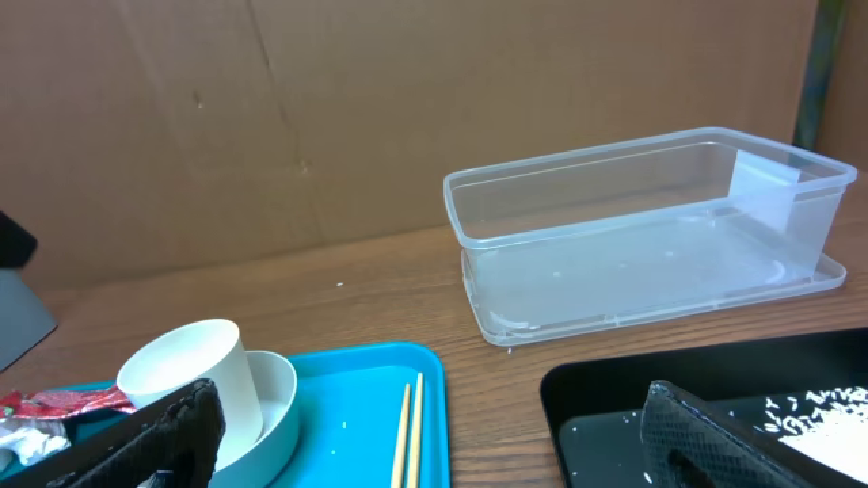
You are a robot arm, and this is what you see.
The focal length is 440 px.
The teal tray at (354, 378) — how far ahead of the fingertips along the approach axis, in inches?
8.6 inches
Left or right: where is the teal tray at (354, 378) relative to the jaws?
left
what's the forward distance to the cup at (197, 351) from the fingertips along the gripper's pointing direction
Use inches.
6.4 inches
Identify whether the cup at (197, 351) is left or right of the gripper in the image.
left
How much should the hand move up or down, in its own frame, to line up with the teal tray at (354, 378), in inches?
7.4 inches down
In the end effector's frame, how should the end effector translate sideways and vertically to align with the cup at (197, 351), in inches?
6.2 inches left; 4.6 inches down
